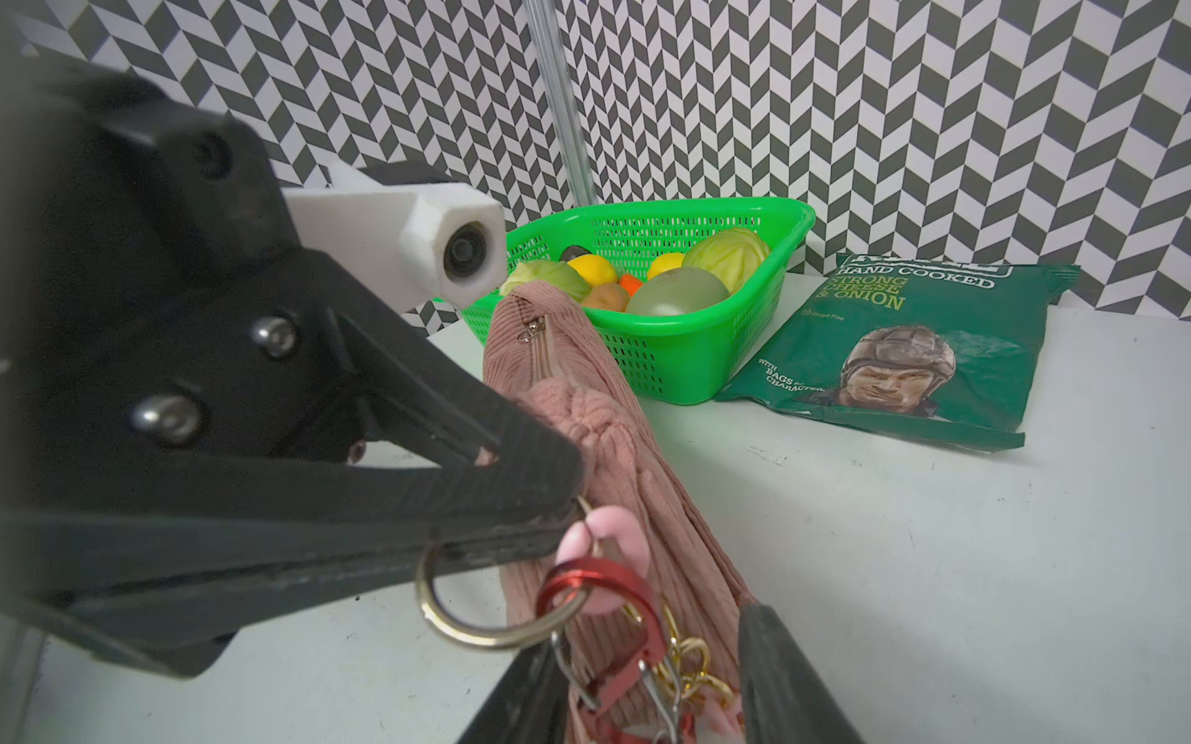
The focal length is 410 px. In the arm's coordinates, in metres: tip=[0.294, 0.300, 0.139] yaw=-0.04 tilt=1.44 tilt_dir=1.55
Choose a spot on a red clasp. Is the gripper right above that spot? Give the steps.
Red clasp: pixel (585, 571)
Spot straight below the gripper: (642, 626)
Error right in the image ≈ -0.007 m
Error up in the image ≈ -0.003 m
Image right, in the arm's axes = (cos(yaw), sin(yaw)) = (cos(-0.04), sin(-0.04)) = (0.999, -0.040)
Image up, in the arm's axes = (-sin(yaw), cos(yaw)) = (0.040, 0.999)
Move = error right × image right + error up × image up = -0.007 × (0.999, -0.040) + (-0.003) × (0.040, 0.999) = (-0.007, -0.003) m
Target = tip + move = (0.294, 0.300) + (-0.007, -0.003) = (0.287, 0.297) m
Length of the move = √((-0.007)² + (-0.003)²) = 0.008 m
Lined up (within 0.02 m)? 0.008 < 0.02, so yes
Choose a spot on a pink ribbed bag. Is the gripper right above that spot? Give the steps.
Pink ribbed bag: pixel (535, 363)
Spot straight below the gripper: (642, 626)
Error right in the image ≈ -0.041 m
Error up in the image ≈ 0.105 m
Image right, in the arm's axes = (cos(yaw), sin(yaw)) = (cos(-0.04), sin(-0.04)) = (0.999, -0.040)
Image up, in the arm's axes = (-sin(yaw), cos(yaw)) = (0.040, 0.999)
Move = error right × image right + error up × image up = -0.041 × (0.999, -0.040) + 0.105 × (0.040, 0.999) = (-0.037, 0.107) m
Target = tip + move = (0.294, 0.300) + (-0.037, 0.107) = (0.257, 0.407) m
Length of the move = √((-0.037)² + 0.107²) = 0.113 m
Lined up (within 0.02 m)? 0.113 ≥ 0.02, so no
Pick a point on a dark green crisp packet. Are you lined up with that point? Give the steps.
Dark green crisp packet: pixel (907, 347)
Spot straight below the gripper: (642, 626)
Error right in the image ≈ 0.188 m
Error up in the image ≈ 0.213 m
Image right, in the arm's axes = (cos(yaw), sin(yaw)) = (cos(-0.04), sin(-0.04)) = (0.999, -0.040)
Image up, in the arm's axes = (-sin(yaw), cos(yaw)) = (0.040, 0.999)
Move = error right × image right + error up × image up = 0.188 × (0.999, -0.040) + 0.213 × (0.040, 0.999) = (0.196, 0.205) m
Target = tip + move = (0.294, 0.300) + (0.196, 0.205) = (0.490, 0.505) m
Length of the move = √(0.196² + 0.205²) = 0.284 m
Lined up (within 0.02 m)? 0.284 ≥ 0.02, so no
